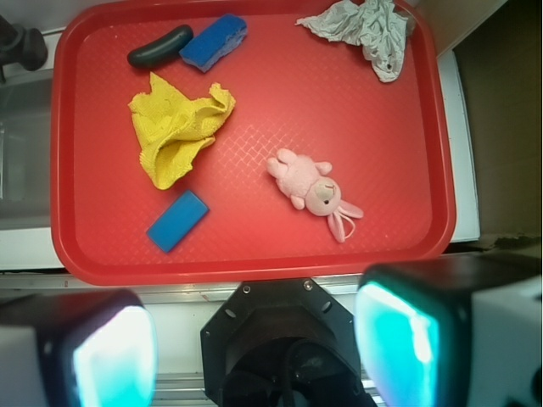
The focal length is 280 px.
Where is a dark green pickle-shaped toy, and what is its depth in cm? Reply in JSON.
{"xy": [159, 46], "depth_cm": 28.3}
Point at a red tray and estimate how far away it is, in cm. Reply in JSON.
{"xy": [339, 253], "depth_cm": 29.1}
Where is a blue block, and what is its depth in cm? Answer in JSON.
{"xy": [176, 220], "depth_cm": 28.5}
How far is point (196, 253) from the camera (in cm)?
28.9
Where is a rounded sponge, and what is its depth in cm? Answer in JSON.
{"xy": [214, 41], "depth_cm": 28.6}
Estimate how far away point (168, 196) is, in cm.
29.1
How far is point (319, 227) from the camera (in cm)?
29.2
